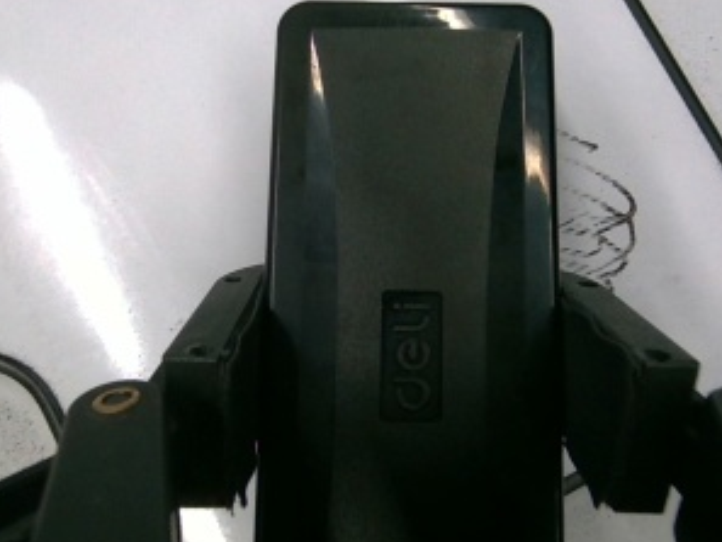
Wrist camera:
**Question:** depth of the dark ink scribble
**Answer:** Roughly 12.2 centimetres.

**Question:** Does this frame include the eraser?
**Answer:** Yes.

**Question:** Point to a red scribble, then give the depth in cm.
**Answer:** Not found.

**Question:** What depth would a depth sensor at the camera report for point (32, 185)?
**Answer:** Roughly 11.5 centimetres.

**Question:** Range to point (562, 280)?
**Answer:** Roughly 8.6 centimetres.

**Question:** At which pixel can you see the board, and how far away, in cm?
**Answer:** (76, 193), 11.6 centimetres

